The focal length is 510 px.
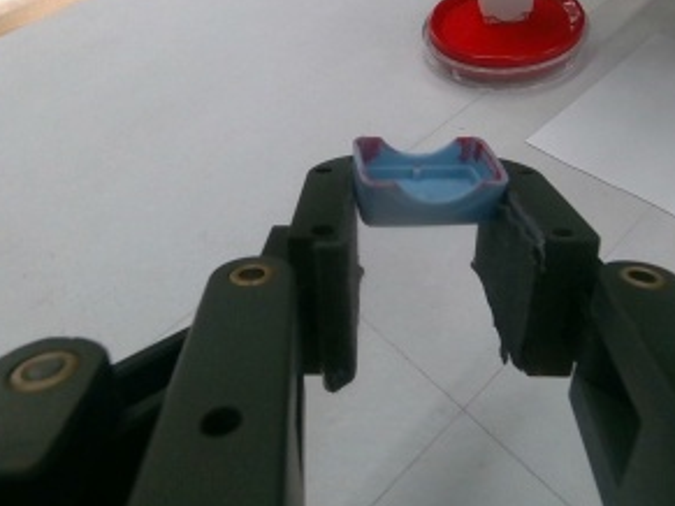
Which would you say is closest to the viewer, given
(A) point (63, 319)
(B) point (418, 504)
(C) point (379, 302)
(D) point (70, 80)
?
(B) point (418, 504)

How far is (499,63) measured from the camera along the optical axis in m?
0.22

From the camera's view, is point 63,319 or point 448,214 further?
point 63,319

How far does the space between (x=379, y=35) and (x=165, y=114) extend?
12.2 centimetres

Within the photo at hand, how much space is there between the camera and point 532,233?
0.280 ft

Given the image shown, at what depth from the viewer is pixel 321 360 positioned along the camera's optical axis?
89 millimetres

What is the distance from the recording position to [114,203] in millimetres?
231

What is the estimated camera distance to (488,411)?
0.471 feet

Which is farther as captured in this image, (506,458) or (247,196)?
(247,196)

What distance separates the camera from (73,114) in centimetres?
28.1

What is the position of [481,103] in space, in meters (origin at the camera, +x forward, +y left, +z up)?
(0.227, -0.067, 0.069)

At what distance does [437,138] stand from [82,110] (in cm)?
19.3

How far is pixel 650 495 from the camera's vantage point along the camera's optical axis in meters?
0.06

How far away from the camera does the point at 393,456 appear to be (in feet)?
0.47

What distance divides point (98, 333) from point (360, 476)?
10.9cm

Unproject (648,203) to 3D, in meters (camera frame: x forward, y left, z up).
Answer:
(0.176, -0.115, 0.019)

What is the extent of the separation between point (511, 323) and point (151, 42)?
0.30m

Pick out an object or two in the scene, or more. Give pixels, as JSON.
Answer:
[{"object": "blue cap", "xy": [427, 182]}]
